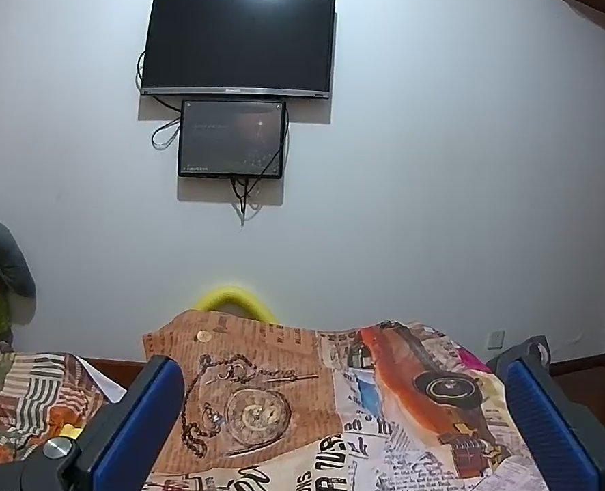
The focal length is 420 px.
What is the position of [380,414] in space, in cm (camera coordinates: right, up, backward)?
(14.9, -33.3, -77.0)

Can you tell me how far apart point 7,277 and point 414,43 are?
6.402ft

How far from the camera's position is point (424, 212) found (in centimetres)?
169.4

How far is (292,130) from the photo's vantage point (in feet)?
5.223

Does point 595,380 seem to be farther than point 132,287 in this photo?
Yes

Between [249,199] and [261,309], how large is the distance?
435mm

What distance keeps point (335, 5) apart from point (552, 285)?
1661mm

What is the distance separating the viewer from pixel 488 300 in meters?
1.794

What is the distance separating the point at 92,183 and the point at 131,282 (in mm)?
431

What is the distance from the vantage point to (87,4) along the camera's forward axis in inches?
55.78

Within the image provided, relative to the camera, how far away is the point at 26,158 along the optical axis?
4.867 ft

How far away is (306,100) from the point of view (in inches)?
62.16

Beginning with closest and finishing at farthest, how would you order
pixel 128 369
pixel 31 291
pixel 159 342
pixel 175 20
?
pixel 159 342, pixel 128 369, pixel 175 20, pixel 31 291

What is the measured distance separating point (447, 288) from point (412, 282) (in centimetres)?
17.1

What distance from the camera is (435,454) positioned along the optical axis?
0.540 meters

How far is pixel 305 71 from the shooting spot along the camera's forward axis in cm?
149.5

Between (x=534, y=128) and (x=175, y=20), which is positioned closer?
(x=175, y=20)

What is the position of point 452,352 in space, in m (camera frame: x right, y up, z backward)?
(0.366, -0.266, -0.966)

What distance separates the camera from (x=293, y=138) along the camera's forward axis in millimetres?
1598

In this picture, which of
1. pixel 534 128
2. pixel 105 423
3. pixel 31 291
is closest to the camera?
pixel 105 423

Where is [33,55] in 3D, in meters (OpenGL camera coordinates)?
(-1.202, 0.815, -1.422)

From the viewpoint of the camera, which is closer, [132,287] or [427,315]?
[132,287]

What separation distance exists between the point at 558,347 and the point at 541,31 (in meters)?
1.651
